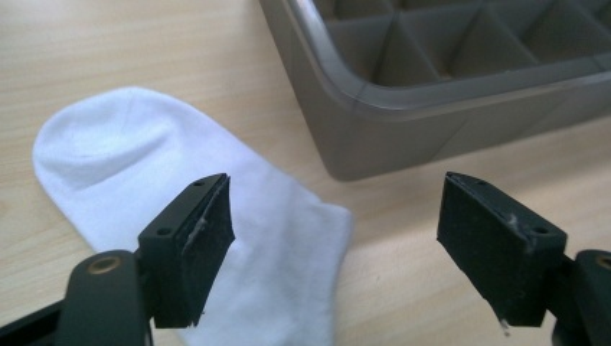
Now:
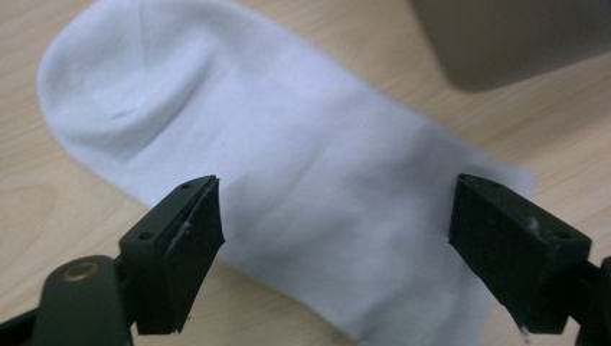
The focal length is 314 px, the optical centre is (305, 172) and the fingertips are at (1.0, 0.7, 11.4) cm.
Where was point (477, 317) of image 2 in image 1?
out of view
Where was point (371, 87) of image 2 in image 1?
[278, 169]
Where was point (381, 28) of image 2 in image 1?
[289, 136]
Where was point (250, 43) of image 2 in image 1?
[194, 130]
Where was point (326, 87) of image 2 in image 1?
[241, 161]
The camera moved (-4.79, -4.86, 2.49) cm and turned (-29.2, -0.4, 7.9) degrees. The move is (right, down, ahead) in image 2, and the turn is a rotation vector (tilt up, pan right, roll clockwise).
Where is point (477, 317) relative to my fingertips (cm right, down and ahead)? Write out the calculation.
Same point in image 1: out of view, so can't triangulate
Depth ≈ 12.9 cm
Right of the camera = (x - centre x) · depth / focal length = (477 - 305) · 12.9 / 314 = 7.1 cm
Down from the camera = (y - centre y) · depth / focal length = (317 - 172) · 12.9 / 314 = 6.0 cm
Offset = (right, down, depth) - fingertips = (7.1, 6.0, 12.9) - (1.0, 0.7, 11.4) = (6.1, 5.3, 1.5) cm
If I closed now, would that point be between the fingertips? no
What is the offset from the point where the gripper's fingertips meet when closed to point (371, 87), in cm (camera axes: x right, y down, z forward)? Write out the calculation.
Same point in image 1: (278, 169)
Lens distortion: small
Corrected for the turn = (278, 169) rotated by (29.2, 0.4, -7.9) degrees = (264, -2)
Shift in x = 264 - 371 = -107 px
Pixels from centre = 264 - 305 = -41 px
Depth = (focal length · move right - pixels from centre · move ahead) / shift = (314 · (-4.79) - (-41) · 2.49) / (-107) = (-1504.06 - (-102.09)) / (-107) = -1401.97 / (-107) = 13.1 cm
Right of the camera = (x - centre x) · depth / focal length = (371 - 305) · 13.1 / 314 = 2.8 cm
Down from the camera = (y - centre y) · depth / focal length = (87 - 172) · 13.1 / 314 = -3.5 cm
Offset = (right, down, depth) - fingertips = (2.8, -3.5, 13.1) - (1.0, 0.7, 11.4) = (1.8, -4.2, 1.7) cm
If I closed now, would that point be between the fingertips? no
